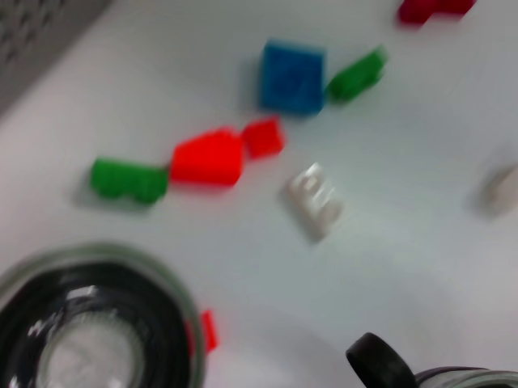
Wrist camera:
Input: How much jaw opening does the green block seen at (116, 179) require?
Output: 15 mm
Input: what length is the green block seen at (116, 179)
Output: 31 mm
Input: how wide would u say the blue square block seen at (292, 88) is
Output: 32 mm
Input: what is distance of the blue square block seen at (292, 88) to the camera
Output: 249 mm
